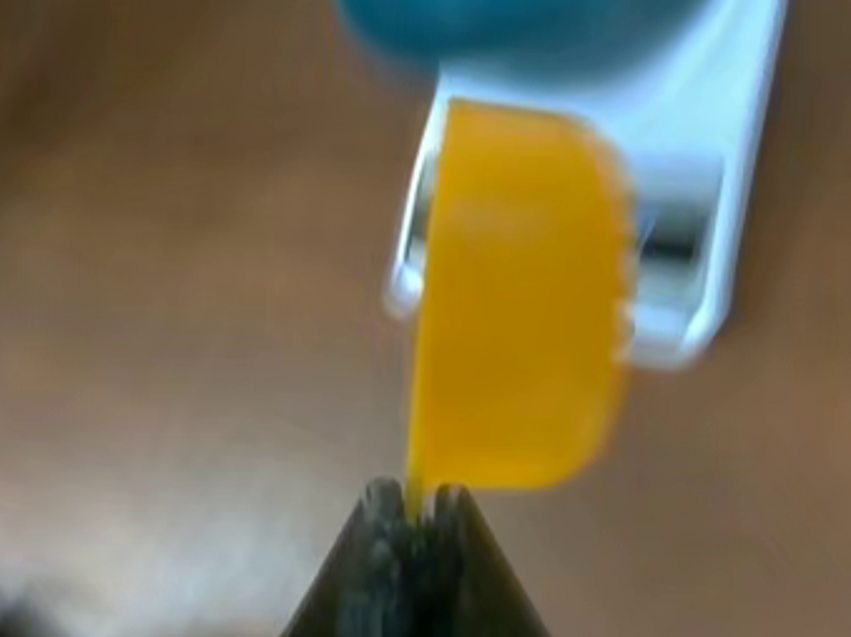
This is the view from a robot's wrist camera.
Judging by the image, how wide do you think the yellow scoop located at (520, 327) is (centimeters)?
about 2.7 centimeters

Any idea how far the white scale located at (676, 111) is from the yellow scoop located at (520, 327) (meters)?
about 0.239 meters

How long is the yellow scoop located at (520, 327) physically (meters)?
about 0.051 meters

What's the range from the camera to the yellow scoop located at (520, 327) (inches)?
about 4.1 inches

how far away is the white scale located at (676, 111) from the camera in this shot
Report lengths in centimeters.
about 31.9 centimeters

